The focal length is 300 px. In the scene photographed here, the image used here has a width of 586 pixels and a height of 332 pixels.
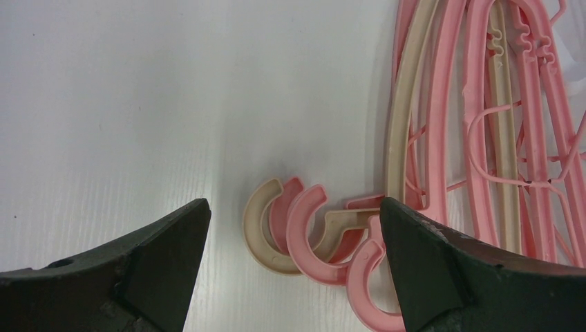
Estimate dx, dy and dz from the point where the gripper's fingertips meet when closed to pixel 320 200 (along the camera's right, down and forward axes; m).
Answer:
(0.020, 0.008, 0.084)

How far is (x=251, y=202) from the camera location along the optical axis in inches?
9.21

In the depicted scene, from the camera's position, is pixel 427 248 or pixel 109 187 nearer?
pixel 427 248

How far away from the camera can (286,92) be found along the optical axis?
25.0 centimetres

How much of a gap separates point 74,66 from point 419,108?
0.280 m

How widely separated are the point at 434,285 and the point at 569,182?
26.0 centimetres

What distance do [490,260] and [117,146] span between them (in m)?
0.244

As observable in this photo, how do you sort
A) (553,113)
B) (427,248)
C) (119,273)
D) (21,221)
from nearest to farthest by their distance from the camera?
(119,273)
(427,248)
(21,221)
(553,113)

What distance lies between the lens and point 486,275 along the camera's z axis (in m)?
0.066

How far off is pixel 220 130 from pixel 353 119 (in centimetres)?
11.2

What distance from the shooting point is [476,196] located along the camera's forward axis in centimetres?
23.8

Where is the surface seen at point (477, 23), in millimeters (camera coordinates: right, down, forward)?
(149, -119, 246)

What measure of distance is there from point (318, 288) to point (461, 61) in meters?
0.236

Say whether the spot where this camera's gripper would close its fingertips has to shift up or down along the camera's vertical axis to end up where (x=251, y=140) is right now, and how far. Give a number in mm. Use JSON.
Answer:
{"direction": "up", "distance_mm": 40}

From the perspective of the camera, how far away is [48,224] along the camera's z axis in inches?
8.49

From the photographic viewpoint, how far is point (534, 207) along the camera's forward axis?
25.2cm

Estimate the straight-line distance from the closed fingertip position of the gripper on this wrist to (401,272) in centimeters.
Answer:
5.8

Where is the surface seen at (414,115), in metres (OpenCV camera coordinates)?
(0.102, -0.045, 0.260)

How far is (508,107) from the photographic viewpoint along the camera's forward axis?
0.829 feet

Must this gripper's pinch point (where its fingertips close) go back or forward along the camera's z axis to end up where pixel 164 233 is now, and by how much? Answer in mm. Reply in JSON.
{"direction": "back", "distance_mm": 51}

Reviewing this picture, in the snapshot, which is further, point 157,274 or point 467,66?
point 467,66

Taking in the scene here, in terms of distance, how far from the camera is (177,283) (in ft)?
0.358

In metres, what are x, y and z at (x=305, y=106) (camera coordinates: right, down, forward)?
(0.006, -0.051, 0.251)

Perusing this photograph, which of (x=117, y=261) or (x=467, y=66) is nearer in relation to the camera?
(x=117, y=261)

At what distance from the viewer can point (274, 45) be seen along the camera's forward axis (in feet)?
0.823

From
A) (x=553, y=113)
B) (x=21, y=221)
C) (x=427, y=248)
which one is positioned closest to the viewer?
(x=427, y=248)

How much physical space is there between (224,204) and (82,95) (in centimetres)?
13.5
